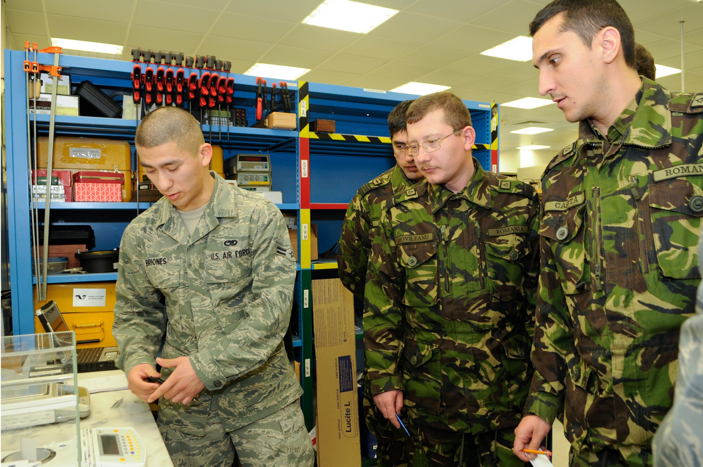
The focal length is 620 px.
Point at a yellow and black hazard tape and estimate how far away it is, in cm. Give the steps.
Pixel: (367, 138)
Edges: (310, 134), (490, 147)
Span in the image = √((490 − 310)² + (147 − 134)²) = 180 px
Physical span ≈ 70.5 cm
Distance from the camera = focal length × physical span / span in the image = 620 × 70.5 / 180 = 242.8 cm
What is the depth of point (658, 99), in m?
1.242
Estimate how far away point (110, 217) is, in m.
2.404
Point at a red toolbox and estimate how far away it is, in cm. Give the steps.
Pixel: (97, 186)
Edges: (73, 185), (122, 186)
Span in the image = √((122 − 73)² + (186 − 185)²) = 49 px
Physical span ≈ 16.5 cm
Distance from the camera = focal length × physical span / span in the image = 620 × 16.5 / 49 = 208.8 cm
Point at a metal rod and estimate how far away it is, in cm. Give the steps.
Pixel: (36, 166)
Edges: (36, 45), (38, 296)
Span in the image = √((38 − 36)² + (296 − 45)²) = 251 px
Physical span ≈ 79.8 cm
Distance from the camera = focal length × physical span / span in the image = 620 × 79.8 / 251 = 197.1 cm
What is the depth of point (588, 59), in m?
1.260
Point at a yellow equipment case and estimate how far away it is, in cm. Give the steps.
Pixel: (88, 157)
Edges: (36, 145), (130, 165)
Span in the image = √((130 − 36)² + (165 − 145)²) = 96 px
Physical span ≈ 32.8 cm
Distance from the camera = focal length × physical span / span in the image = 620 × 32.8 / 96 = 211.8 cm
